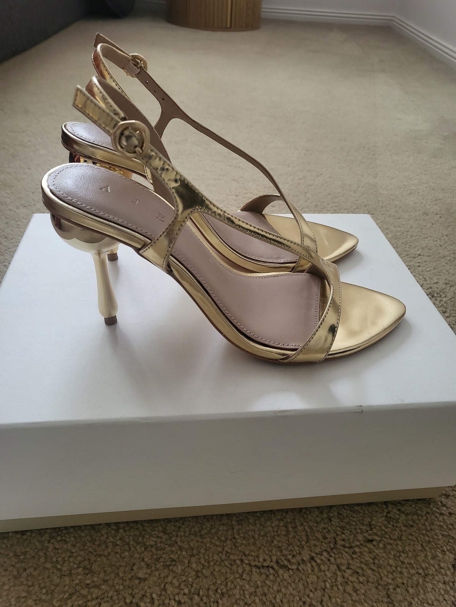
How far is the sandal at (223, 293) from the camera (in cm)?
26.6
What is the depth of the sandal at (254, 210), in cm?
34.2
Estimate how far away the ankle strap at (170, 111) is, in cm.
34.0
